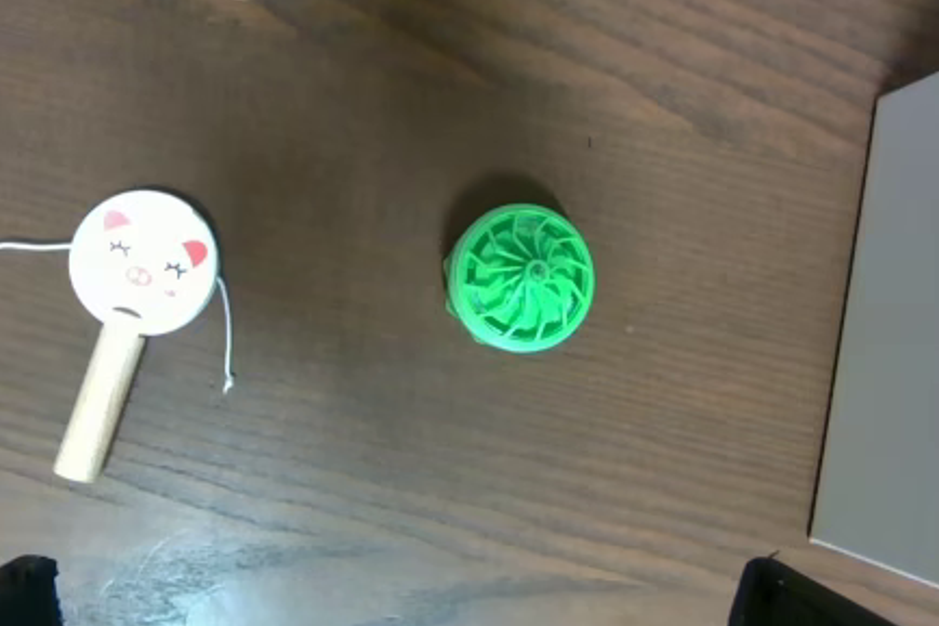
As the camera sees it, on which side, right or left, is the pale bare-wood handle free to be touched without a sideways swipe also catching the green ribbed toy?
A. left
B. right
A
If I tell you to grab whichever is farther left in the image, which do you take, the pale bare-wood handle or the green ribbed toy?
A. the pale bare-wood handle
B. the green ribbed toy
A
